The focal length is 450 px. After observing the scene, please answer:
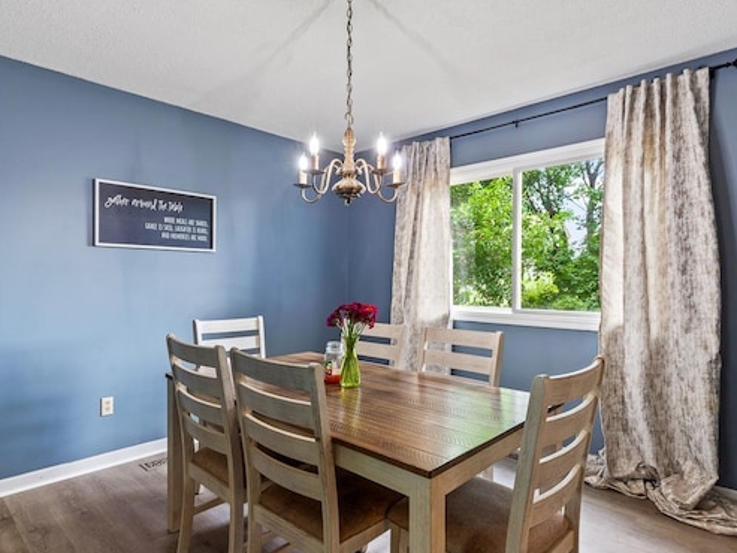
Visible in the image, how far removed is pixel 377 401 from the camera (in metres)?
1.77

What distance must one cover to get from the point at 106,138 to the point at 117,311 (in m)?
1.14

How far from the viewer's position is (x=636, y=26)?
89.8 inches

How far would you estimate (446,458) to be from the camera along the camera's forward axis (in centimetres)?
123

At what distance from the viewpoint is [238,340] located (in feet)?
9.06

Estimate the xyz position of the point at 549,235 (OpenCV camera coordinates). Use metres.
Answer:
(1.29, -0.29, 3.29)

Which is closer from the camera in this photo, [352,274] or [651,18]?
[651,18]

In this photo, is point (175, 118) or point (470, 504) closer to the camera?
point (470, 504)

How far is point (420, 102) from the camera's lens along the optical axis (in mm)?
3186

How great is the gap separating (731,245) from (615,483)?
148 centimetres

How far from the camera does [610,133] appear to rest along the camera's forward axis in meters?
2.85

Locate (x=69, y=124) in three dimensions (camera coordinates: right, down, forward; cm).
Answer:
(-185, -93, 267)

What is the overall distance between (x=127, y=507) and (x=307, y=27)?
2.65 m

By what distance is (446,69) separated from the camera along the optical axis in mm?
2695

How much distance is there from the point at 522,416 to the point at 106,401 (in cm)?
257

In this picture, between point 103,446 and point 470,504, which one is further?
point 103,446

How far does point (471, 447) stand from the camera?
51.4 inches

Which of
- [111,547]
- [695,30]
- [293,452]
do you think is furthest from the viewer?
[695,30]

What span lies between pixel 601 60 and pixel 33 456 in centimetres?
400

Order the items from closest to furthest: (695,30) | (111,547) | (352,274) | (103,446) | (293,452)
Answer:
(293,452)
(111,547)
(695,30)
(103,446)
(352,274)

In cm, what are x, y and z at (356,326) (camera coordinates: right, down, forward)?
(-6, 22, 194)

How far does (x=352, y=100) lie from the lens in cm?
312

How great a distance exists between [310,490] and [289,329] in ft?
8.66
